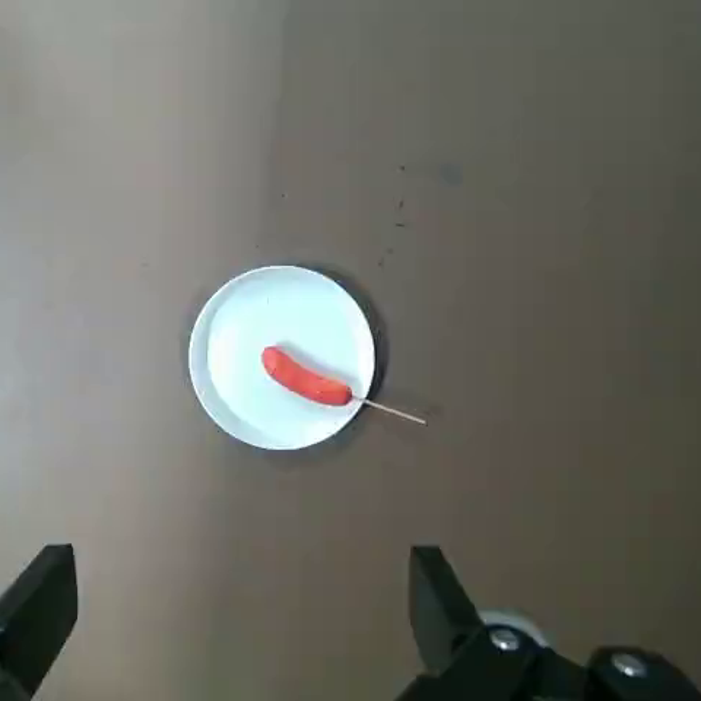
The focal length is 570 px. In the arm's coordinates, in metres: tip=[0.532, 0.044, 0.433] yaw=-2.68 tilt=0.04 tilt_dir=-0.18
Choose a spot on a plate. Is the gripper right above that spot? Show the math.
Plate: pixel (234, 402)
Spot straight below the gripper: (284, 371)
Offset right in the image ≈ -0.053 m
Offset up in the image ≈ -0.034 m
Image right, in the arm's axes = (cos(yaw), sin(yaw)) = (cos(-2.68), sin(-2.68)) = (-0.895, -0.445)
Image up, in the arm's axes = (-sin(yaw), cos(yaw)) = (0.445, -0.895)
Move = offset right × image right + offset up × image up = -0.053 × (-0.895, -0.445) + (-0.034) × (0.445, -0.895) = (0.032, 0.054) m
New position = tip + move = (0.532, 0.044) + (0.032, 0.054) = (0.564, 0.098) m
Length of the move = √(0.032² + 0.054²) = 0.063 m
Lined up (within 0.02 m)? 0.063 ≥ 0.02, so no
